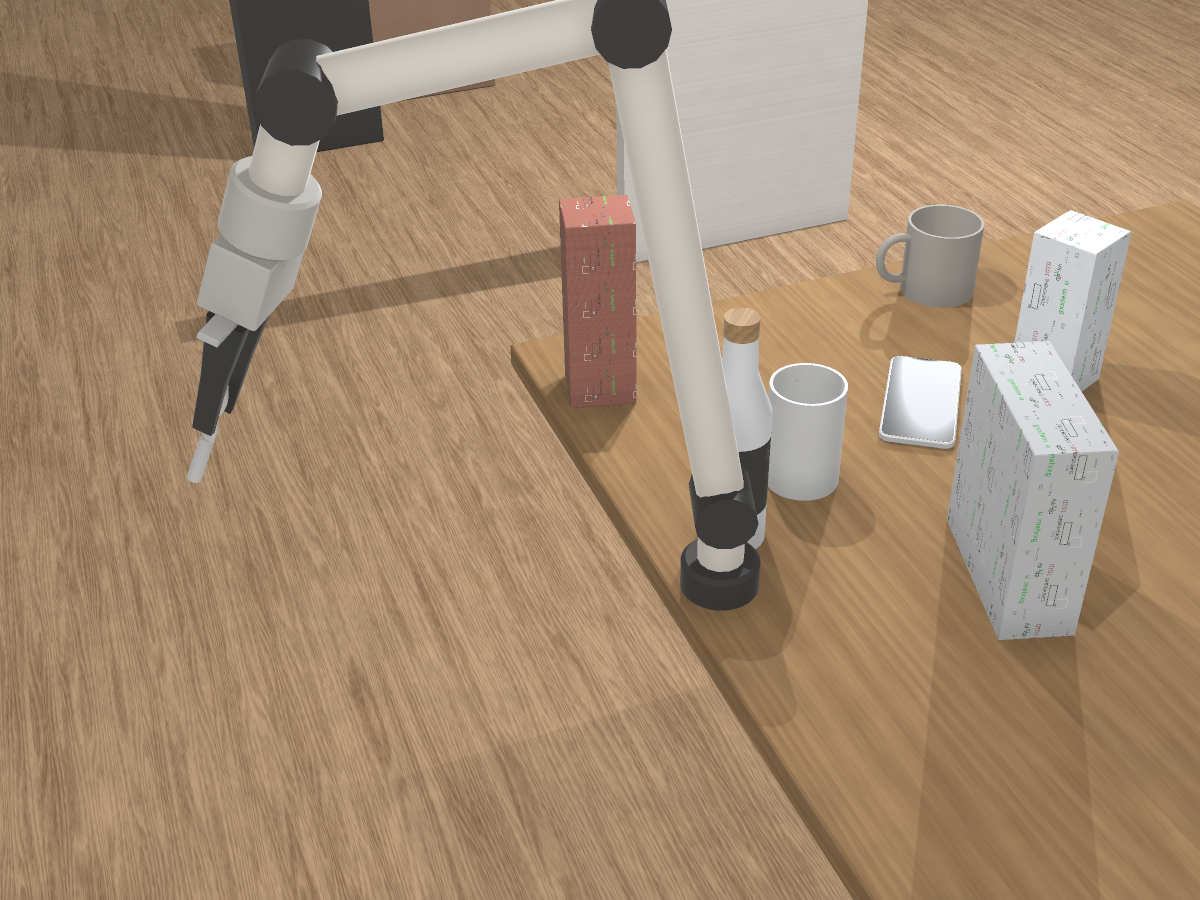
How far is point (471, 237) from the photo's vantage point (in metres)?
3.20

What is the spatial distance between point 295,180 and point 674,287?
282mm

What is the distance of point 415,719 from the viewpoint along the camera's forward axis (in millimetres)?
2018

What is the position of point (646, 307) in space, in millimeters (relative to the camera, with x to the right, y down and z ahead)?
(95, -291, 2934)

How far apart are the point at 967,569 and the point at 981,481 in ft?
0.31

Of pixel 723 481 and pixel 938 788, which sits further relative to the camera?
pixel 723 481

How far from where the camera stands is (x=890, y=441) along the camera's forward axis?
4.699 feet

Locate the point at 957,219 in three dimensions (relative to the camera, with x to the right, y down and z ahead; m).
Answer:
(0.414, -0.267, 1.663)

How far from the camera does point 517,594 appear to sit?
2.23 m

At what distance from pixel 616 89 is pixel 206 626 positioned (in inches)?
56.65

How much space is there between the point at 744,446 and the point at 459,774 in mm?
891

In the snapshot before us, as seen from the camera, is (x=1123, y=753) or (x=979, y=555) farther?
(x=979, y=555)

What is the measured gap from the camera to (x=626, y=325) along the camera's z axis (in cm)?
144.1

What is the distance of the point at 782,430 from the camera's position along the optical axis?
1.32 meters

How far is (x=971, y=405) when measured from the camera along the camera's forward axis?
1238 millimetres

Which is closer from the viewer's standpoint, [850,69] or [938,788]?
[938,788]

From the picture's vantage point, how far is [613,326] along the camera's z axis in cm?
143.9
